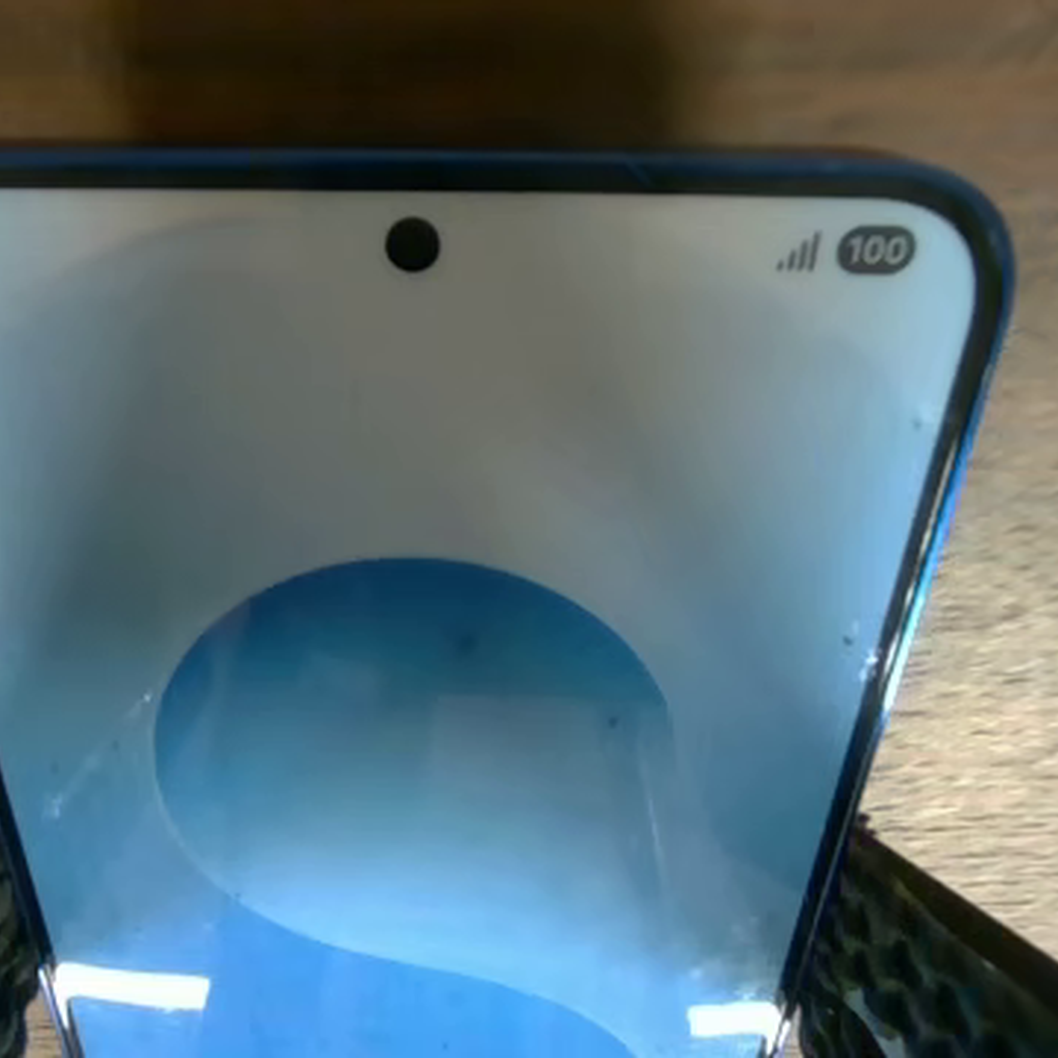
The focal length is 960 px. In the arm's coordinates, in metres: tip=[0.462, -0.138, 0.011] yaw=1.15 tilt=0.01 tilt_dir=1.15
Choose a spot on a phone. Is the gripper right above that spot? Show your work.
Phone: pixel (421, 456)
Spot straight below the gripper: (430, 868)
Error right in the image ~ -0.001 m
Error up in the image ~ 0.048 m
Image right, in the arm's axes = (cos(yaw), sin(yaw)) = (cos(1.15), sin(1.15)) = (0.408, 0.913)
Image up, in the arm's axes = (-sin(yaw), cos(yaw)) = (-0.913, 0.408)
Move = error right * image right + error up * image up = -0.001 * (0.408, 0.913) + 0.048 * (-0.913, 0.408) = (-0.044, 0.019) m
New position = tip + move = (0.462, -0.138) + (-0.044, 0.019) = (0.418, -0.119) m
Length of the move = sqrt((-0.044)**2 + 0.019**2) = 0.048 m
Lined up (within 0.02 m)? 0.048 >= 0.02, so no
